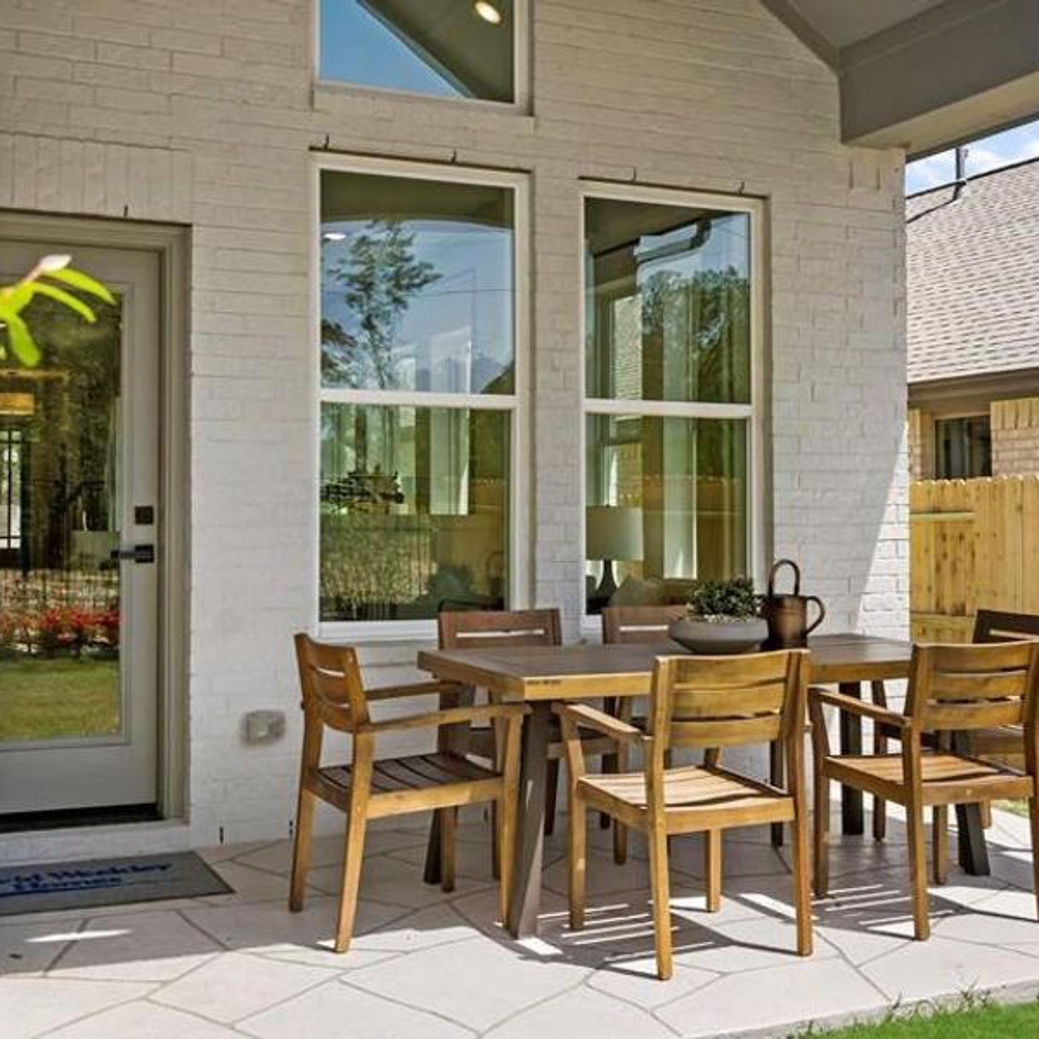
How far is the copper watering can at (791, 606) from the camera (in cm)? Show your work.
Edges: (787, 558), (787, 649)
Actual size ≈ 30.4 cm
Size in pixels = 649 − 558 = 91 px
Focal length ≈ 1500 px
Distance from the camera = focal length × actual size / size in pixels = 1500 × 30.4 / 91 = 501.1 cm
